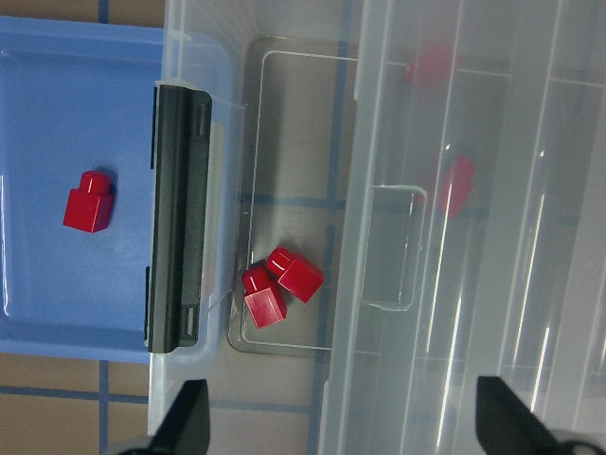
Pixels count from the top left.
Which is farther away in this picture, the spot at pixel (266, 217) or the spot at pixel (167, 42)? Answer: the spot at pixel (266, 217)
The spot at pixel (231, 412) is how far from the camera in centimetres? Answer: 49.6 centimetres
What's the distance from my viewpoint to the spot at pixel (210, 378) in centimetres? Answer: 48.2 centimetres
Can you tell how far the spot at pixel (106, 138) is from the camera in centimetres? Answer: 44.8 centimetres
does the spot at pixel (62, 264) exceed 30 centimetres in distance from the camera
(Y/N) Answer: Y
